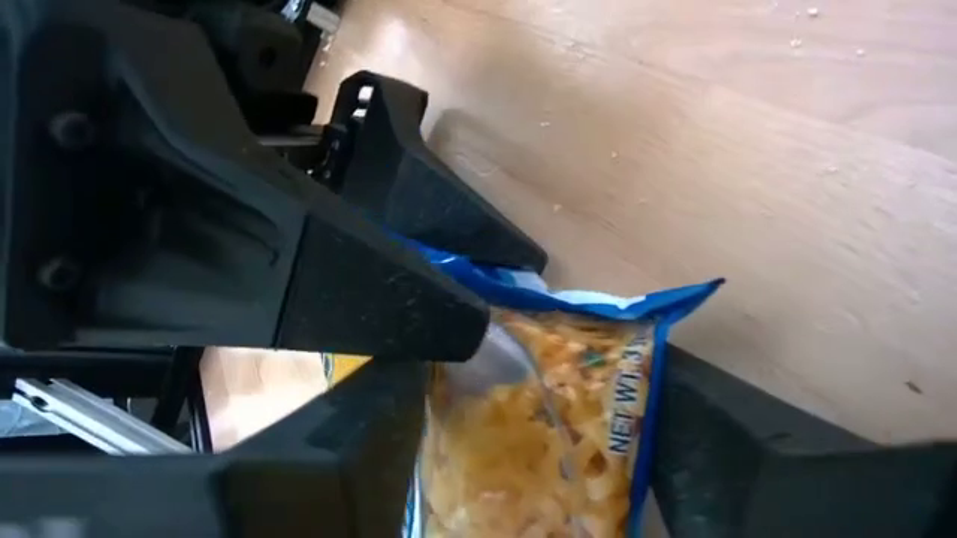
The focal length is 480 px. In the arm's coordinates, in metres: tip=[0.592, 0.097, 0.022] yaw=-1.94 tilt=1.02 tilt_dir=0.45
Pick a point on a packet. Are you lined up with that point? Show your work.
Packet: pixel (554, 404)
Spot straight below the gripper: (523, 351)
Error right in the image ≈ 0.014 m
Error up in the image ≈ -0.012 m
Image right, in the arm's axes = (cos(yaw), sin(yaw)) = (cos(-1.94), sin(-1.94)) = (-0.361, -0.933)
Image up, in the arm's axes = (-sin(yaw), cos(yaw)) = (0.933, -0.361)
Move = error right * image right + error up * image up = 0.014 * (-0.361, -0.933) + (-0.012) * (0.933, -0.361) = (-0.016, -0.009) m
New position = tip + move = (0.592, 0.097) + (-0.016, -0.009) = (0.576, 0.088) m
Distance to move = sqrt((-0.016)^2 + (-0.009)^2) = 0.018 m
Lined up (within 0.02 m)? 0.018 < 0.02, so yes
